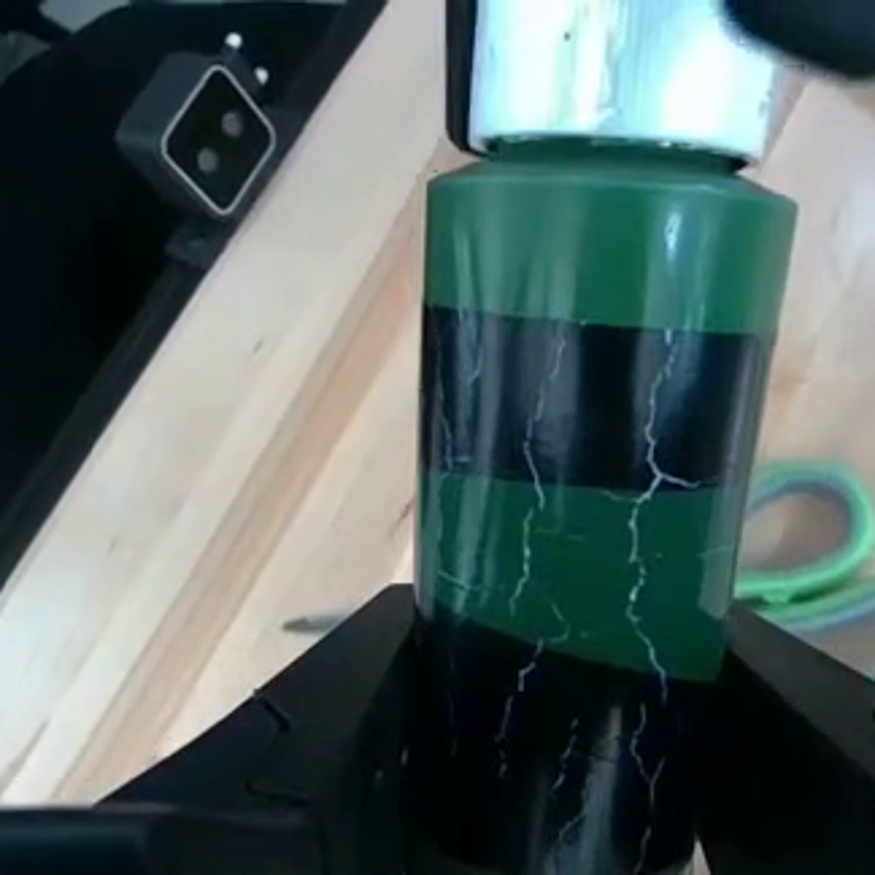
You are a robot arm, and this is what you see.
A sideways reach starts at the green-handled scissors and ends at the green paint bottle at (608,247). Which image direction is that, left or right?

left

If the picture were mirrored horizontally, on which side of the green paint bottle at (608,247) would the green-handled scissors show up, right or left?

left

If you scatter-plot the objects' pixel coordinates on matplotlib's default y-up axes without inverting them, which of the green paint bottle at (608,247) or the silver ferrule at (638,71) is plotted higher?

the green paint bottle

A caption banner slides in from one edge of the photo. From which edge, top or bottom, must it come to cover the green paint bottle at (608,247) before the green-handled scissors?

top

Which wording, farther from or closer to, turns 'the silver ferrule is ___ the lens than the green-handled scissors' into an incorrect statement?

farther from

